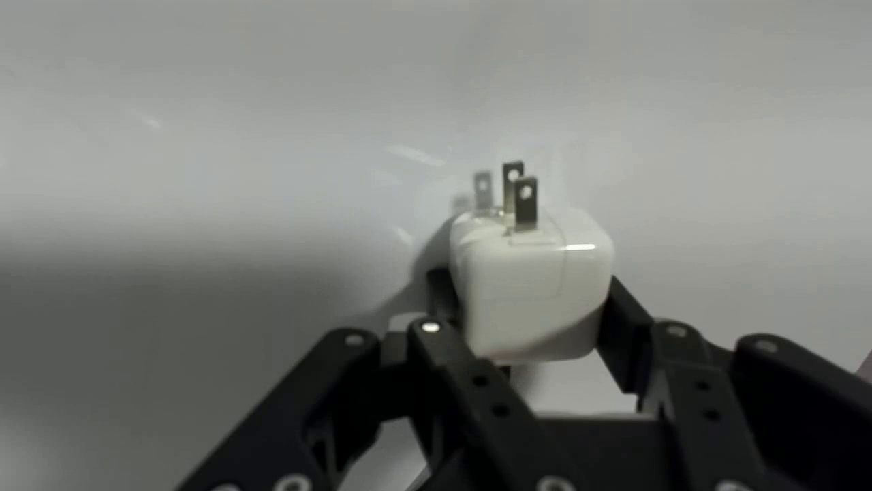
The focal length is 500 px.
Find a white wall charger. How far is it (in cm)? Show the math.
Position in the image: (531, 253)
Opposite edges: (531, 176), (531, 362)
Apparent size = 362 - 176 = 186 px
Actual size ≈ 5.7 cm
Distance from the camera = focal length * actual size / apparent size = 500 * 5.7 / 186 = 15.3 cm
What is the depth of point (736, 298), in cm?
23.7
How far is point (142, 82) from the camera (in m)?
0.12
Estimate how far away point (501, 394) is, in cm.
9.3
